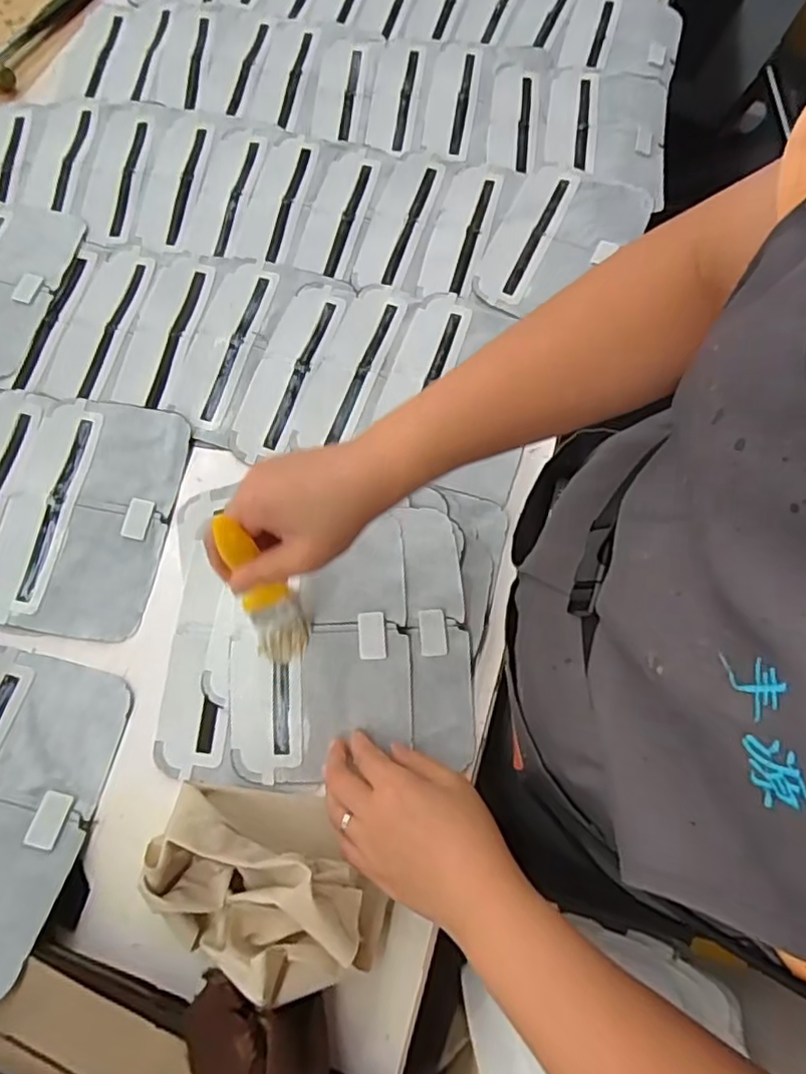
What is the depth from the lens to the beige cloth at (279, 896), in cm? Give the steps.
Edges: (143, 898), (388, 898)
Actual size across the view ≈ 15.2 cm
Size in the image = 388 − 143 = 245 px
Focal length ≈ 610 px
Distance = focal length × actual size / size in the image = 610 × 15.2 / 245 = 37.8 cm
